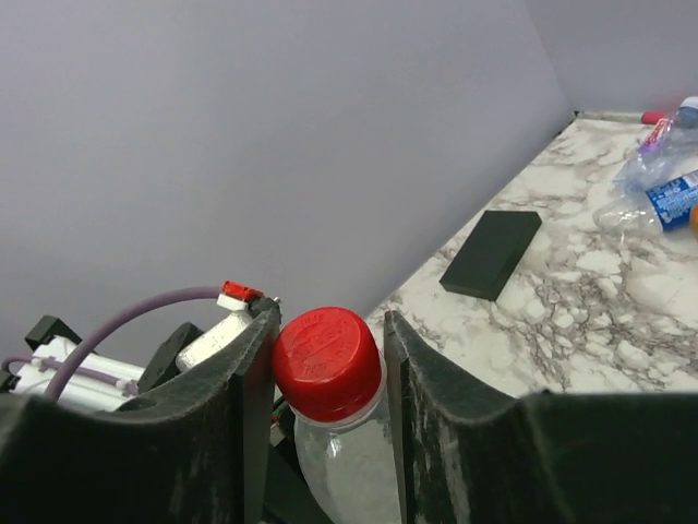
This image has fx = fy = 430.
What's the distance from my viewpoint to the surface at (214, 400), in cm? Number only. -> 7.6
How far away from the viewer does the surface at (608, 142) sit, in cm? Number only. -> 69.9
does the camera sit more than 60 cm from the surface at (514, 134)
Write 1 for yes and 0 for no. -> 1
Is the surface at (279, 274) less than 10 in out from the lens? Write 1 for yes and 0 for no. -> 0
